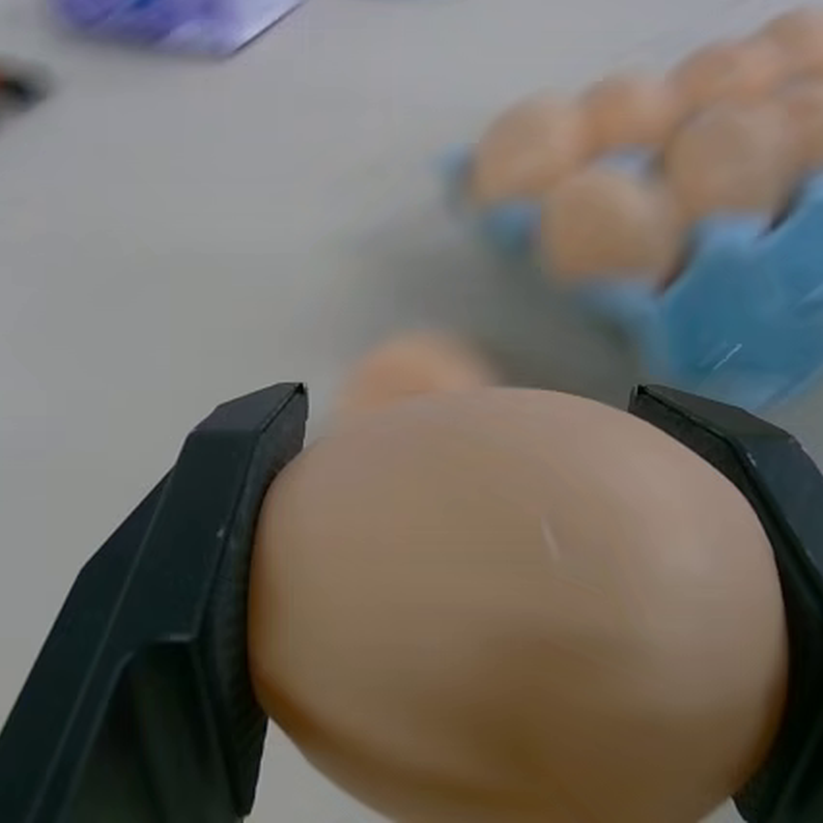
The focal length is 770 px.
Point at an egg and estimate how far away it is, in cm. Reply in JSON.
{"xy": [518, 619], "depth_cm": 6.0}
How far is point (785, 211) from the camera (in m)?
0.242
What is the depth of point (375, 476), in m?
0.070
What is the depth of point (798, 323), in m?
0.218
